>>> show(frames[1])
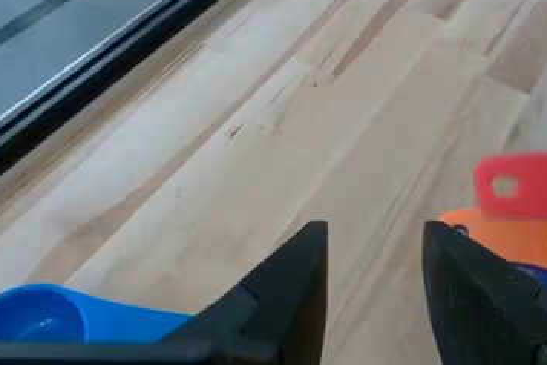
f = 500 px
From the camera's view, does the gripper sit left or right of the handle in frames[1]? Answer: left
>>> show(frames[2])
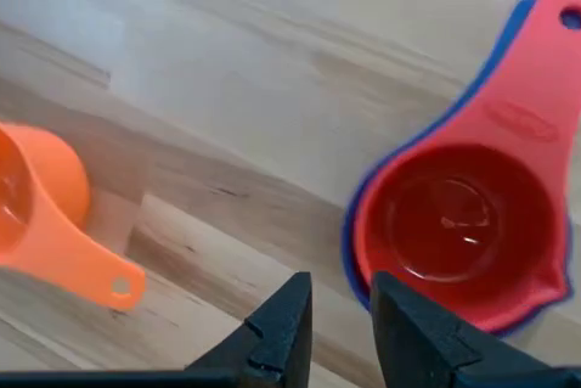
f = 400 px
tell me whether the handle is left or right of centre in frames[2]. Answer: left
